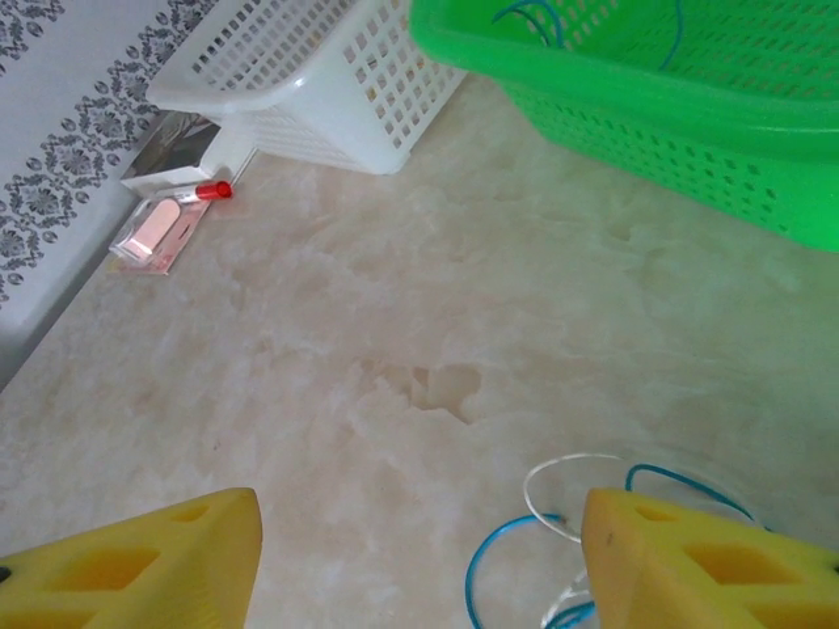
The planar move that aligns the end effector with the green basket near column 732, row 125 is 0.074 m to the right and 0.061 m up.
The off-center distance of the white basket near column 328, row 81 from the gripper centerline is 0.048 m to the left.
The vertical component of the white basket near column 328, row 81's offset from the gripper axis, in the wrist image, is 0.068 m up.
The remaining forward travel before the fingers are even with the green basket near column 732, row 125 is 0.061 m.
